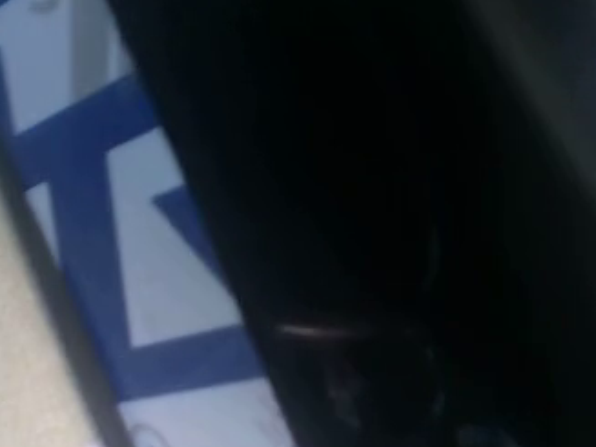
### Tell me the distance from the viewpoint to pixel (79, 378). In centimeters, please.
15.7 cm

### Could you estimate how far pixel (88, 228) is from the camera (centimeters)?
15.0 cm

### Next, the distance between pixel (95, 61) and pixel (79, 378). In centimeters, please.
4.7 cm

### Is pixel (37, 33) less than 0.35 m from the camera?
yes

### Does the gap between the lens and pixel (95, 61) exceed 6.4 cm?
yes

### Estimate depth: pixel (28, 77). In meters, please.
0.147 m

